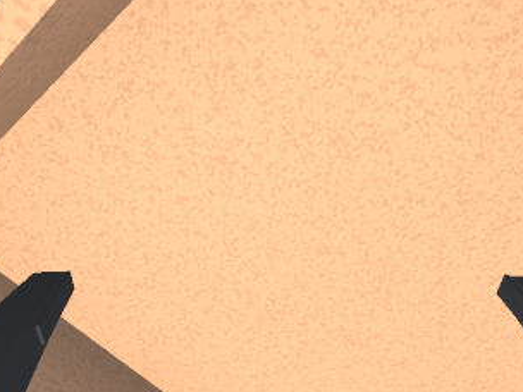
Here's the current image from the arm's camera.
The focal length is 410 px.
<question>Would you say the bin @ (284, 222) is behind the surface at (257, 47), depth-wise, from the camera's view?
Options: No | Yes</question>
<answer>Yes</answer>
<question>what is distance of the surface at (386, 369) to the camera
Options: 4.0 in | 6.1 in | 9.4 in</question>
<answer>6.1 in</answer>
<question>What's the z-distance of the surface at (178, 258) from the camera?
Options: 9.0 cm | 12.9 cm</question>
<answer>12.9 cm</answer>
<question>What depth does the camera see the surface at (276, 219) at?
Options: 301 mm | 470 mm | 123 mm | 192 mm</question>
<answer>123 mm</answer>
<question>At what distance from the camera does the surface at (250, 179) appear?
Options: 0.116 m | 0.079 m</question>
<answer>0.116 m</answer>
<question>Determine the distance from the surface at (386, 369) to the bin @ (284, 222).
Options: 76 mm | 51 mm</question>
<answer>76 mm</answer>
